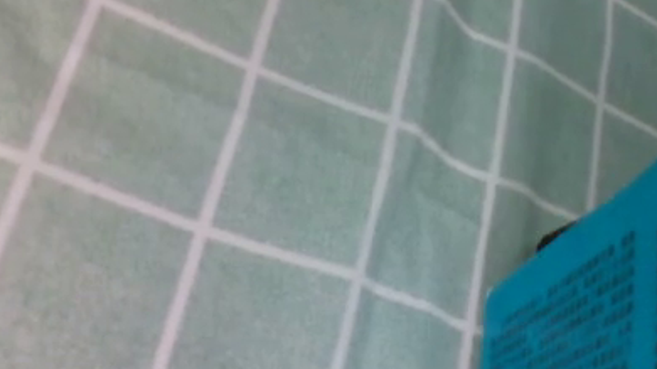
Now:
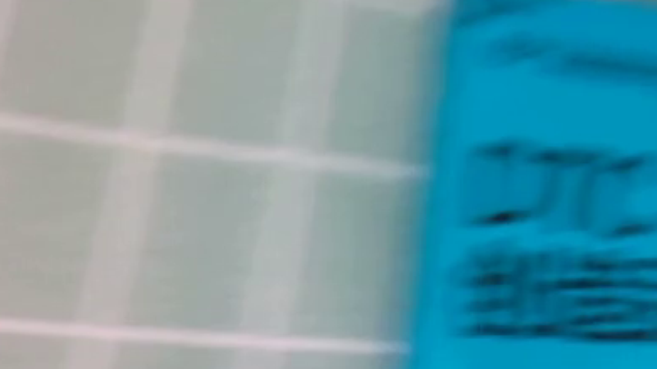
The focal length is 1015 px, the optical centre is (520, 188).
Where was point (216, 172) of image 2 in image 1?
out of view
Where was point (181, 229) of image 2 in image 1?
out of view
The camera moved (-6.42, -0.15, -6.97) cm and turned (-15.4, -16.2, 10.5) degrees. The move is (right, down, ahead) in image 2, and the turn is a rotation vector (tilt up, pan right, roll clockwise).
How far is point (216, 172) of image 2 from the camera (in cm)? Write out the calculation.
Match in image 1: out of view, so can't triangulate
Depth ≈ 28.1 cm
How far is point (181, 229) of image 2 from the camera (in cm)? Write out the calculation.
Match in image 1: out of view, so can't triangulate
Depth ≈ 27.4 cm
